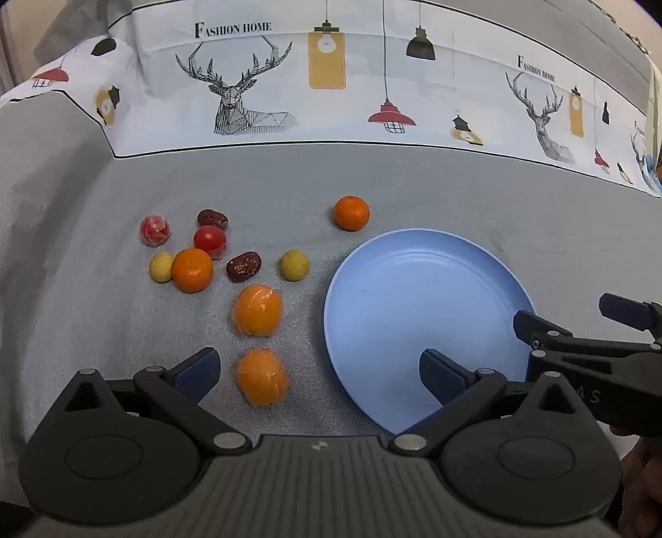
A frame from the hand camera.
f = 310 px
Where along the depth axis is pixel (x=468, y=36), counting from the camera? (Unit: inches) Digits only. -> 15.7
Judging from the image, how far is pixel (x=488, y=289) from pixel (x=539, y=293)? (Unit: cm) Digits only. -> 7.7
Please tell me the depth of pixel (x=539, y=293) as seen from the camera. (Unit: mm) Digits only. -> 281
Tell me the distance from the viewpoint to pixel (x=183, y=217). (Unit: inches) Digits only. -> 12.0
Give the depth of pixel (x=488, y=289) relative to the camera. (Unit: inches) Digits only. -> 10.8
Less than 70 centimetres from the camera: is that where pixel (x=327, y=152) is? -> Yes
